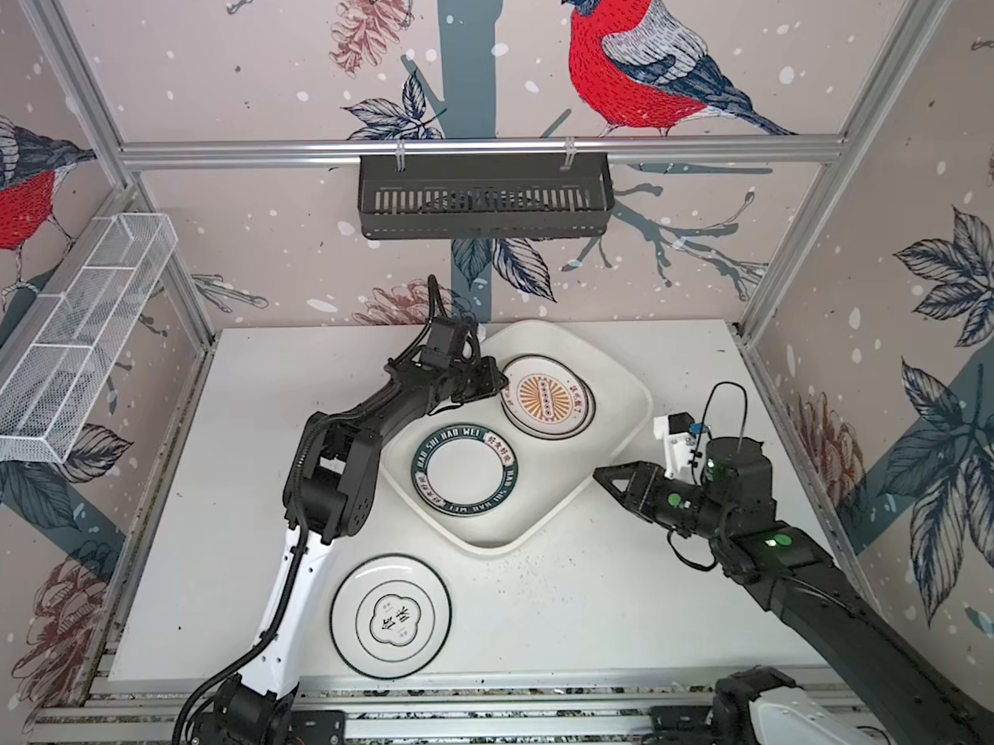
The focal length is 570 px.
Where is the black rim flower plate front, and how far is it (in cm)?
(391, 617), 84.9 cm
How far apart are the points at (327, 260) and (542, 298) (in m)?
0.456
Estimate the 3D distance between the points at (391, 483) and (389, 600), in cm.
17.4
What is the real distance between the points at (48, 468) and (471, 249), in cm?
79.4
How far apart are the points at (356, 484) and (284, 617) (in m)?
0.172
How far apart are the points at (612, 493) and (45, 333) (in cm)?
77.3
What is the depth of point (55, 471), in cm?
82.7
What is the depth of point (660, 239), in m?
1.115
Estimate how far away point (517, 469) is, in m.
0.972
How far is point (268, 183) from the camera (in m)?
1.016
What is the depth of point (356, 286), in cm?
119.6
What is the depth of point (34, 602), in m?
0.780
